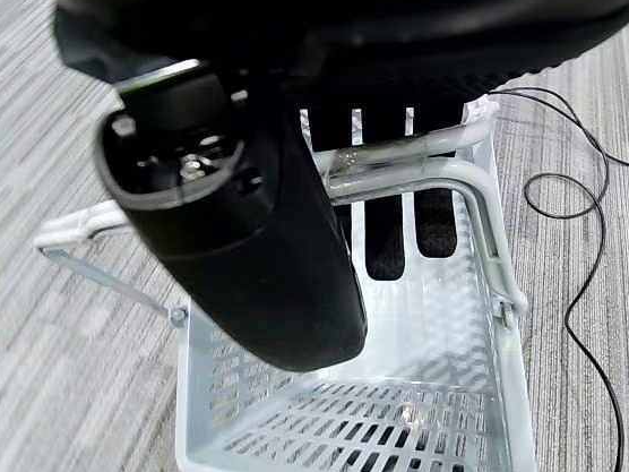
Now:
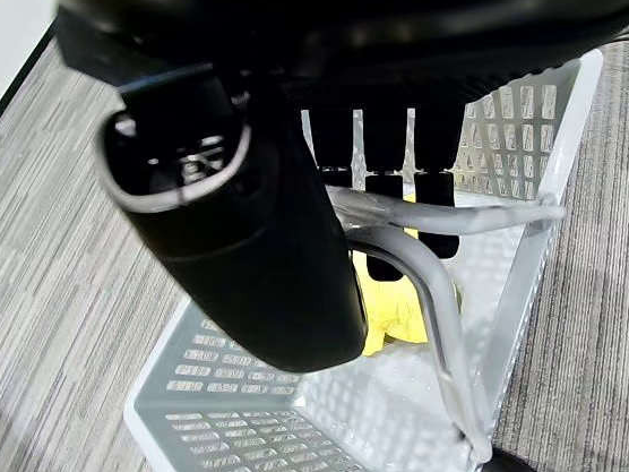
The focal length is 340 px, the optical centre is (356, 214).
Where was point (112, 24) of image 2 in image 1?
on the gripper
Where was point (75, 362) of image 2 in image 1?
out of view
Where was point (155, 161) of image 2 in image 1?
on the gripper
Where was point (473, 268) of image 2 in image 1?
hidden
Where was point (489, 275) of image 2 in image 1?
hidden
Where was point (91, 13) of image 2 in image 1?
on the gripper
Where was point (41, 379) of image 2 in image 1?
out of view
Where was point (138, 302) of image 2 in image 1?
out of view
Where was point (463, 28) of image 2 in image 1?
on the gripper
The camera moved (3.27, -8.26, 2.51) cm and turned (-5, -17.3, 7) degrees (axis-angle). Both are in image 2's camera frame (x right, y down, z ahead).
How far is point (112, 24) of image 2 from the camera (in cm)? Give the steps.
Same point in image 1: it moves with the camera, so can't triangulate
Estimated depth ≈ 4.9 cm
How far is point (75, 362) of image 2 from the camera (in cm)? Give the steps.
Same point in image 1: out of view, so can't triangulate
Estimated depth ≈ 97.7 cm
